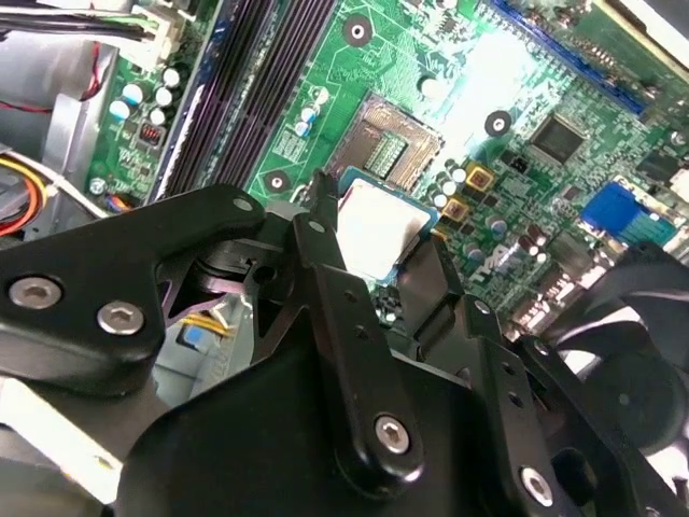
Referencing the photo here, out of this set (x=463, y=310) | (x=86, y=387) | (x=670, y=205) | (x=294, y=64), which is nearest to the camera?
(x=86, y=387)

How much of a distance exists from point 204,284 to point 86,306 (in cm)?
4.2

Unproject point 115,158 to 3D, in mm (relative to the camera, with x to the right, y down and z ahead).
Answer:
(-106, -45, 197)

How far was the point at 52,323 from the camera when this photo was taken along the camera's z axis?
0.197ft

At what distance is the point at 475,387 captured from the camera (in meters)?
0.091

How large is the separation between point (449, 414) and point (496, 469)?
15 millimetres

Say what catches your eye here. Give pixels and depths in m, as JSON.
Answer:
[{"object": "open socket", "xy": [395, 140], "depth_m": 0.193}]

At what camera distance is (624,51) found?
125mm

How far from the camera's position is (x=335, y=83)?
18.3cm

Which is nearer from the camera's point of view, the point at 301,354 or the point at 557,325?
the point at 301,354

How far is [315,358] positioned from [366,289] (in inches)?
0.86

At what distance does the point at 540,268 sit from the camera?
236 mm

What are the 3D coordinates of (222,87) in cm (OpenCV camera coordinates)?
(-5.0, -6.9, 17.6)

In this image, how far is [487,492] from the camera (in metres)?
0.070

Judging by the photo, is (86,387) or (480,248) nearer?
(86,387)

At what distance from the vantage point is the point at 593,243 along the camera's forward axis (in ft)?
0.731

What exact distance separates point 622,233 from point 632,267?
1.34 inches

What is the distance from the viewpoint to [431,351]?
12.4 centimetres
